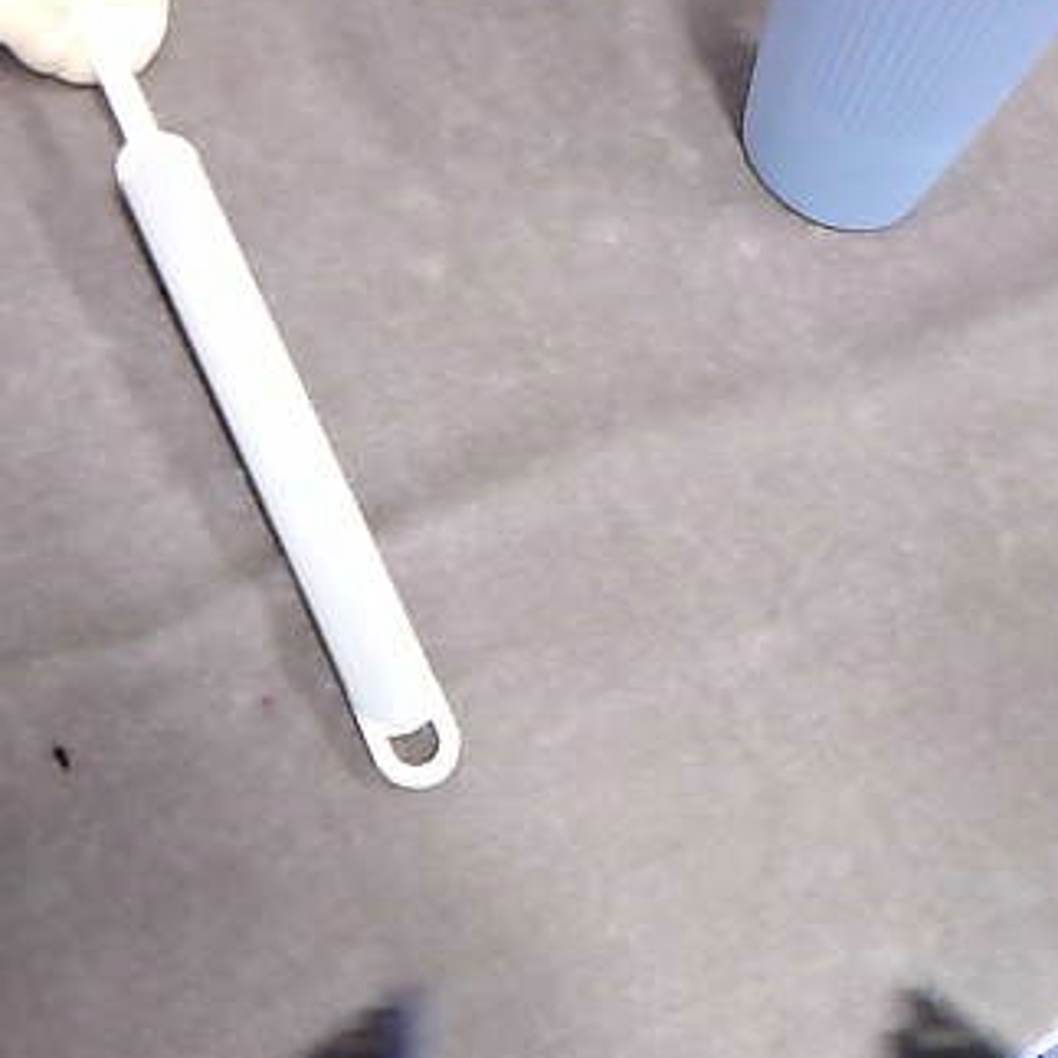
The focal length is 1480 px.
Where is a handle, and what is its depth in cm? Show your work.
Position in the image: (188, 234)
Edge pixels: (138, 130), (433, 783)
Apparent size = √((433 − 138)² + (783 − 130)²) = 717 px
True size ≈ 16.8 cm
Distance from the camera = focal length × true size ÷ apparent size = 1480 × 16.8 ÷ 717 = 34.7 cm
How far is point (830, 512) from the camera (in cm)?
38.3
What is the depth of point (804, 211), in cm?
41.3
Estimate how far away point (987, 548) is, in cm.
39.1
